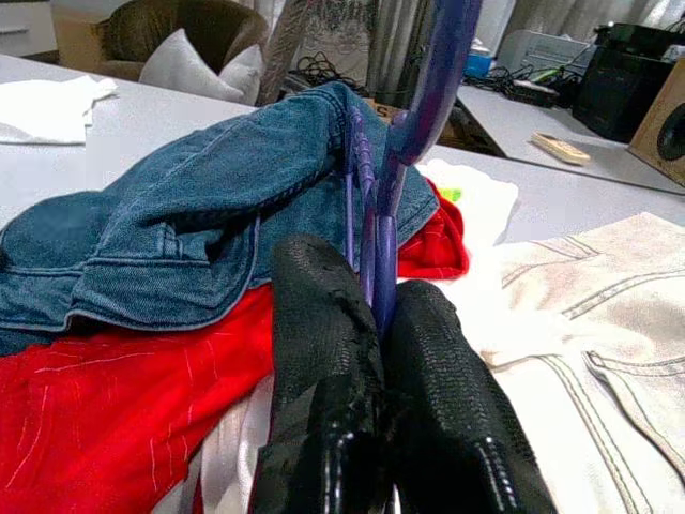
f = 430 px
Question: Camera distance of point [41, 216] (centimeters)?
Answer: About 28.1 cm.

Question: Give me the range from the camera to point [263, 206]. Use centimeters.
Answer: About 25.6 cm.

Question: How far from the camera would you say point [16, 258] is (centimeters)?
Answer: About 24.8 cm.

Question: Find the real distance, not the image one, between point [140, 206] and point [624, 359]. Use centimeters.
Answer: About 26.7 cm.

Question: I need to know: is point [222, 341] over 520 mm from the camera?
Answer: No.

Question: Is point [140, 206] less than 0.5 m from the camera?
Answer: Yes.

